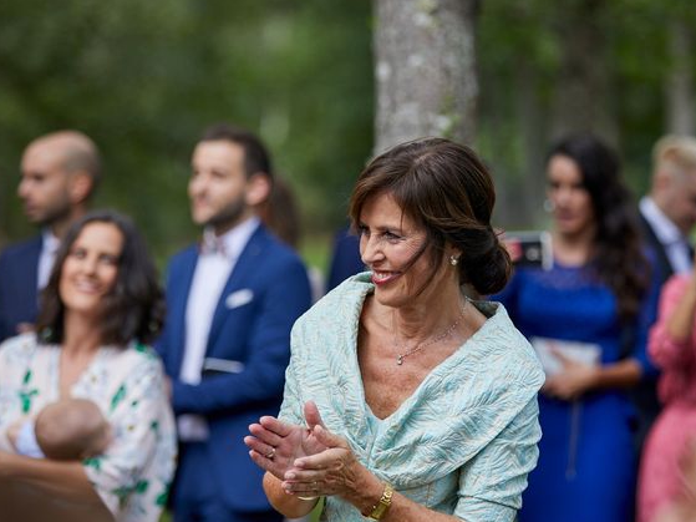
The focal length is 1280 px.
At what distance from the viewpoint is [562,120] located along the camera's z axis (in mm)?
14639

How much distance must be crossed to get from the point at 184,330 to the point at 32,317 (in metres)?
1.00

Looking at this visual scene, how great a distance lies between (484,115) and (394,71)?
28455mm

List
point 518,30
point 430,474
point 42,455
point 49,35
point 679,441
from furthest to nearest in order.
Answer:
point 49,35
point 518,30
point 679,441
point 42,455
point 430,474

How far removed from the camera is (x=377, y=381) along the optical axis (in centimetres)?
367

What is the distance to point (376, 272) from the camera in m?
3.61

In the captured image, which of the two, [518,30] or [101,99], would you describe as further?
[101,99]

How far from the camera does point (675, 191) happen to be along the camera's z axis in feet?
25.9

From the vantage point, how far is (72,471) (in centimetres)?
476

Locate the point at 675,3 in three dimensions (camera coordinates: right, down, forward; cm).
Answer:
(350, -275, 1358)

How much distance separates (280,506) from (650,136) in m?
39.3

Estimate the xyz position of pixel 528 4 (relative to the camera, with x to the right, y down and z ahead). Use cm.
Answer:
(208, -296, 1471)

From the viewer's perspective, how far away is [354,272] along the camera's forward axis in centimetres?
619

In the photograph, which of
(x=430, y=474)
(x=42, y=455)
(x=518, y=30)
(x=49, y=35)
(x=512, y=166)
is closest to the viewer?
(x=430, y=474)

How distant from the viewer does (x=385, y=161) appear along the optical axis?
357 centimetres

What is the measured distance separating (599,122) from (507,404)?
11.8m

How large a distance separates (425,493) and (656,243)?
4114mm

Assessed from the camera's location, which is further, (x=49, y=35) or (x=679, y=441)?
(x=49, y=35)

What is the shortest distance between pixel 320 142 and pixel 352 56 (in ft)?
14.6

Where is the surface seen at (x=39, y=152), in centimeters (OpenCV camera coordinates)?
(-165, -58, 685)

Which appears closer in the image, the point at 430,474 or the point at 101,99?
the point at 430,474

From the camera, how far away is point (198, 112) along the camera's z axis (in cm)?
3720

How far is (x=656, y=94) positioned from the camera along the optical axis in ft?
126
